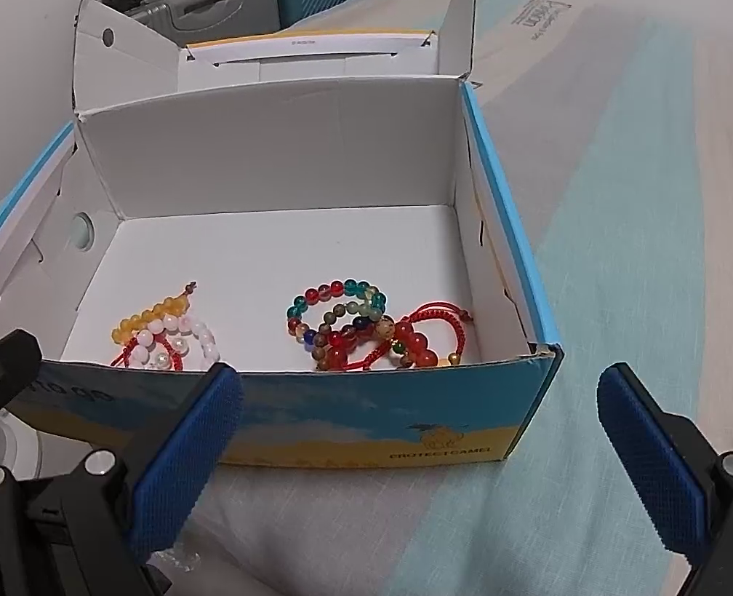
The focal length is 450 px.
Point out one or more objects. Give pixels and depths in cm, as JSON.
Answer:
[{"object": "striped sheet", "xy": [667, 281], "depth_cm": 29.9}]

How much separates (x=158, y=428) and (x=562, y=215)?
1.211 ft

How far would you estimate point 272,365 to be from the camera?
0.944 ft

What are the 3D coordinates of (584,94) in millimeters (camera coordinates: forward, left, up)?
(559, -321, 301)

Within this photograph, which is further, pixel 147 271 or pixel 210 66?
pixel 210 66

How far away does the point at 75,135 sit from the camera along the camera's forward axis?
0.309 meters

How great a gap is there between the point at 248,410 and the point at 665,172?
0.485m

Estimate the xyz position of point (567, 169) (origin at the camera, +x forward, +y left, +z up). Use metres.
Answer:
(0.417, -0.208, 0.131)

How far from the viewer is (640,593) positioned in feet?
0.548

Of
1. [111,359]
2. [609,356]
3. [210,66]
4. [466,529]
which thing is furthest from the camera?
[210,66]

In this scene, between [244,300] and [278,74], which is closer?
[244,300]

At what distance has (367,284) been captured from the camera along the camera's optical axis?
1.027 ft

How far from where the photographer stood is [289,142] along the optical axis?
33.4 cm

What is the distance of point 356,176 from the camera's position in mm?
357

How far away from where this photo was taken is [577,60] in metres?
0.666

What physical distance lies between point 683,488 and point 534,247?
11.76 inches

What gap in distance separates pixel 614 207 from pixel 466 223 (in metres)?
0.170

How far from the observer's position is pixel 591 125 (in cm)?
48.8
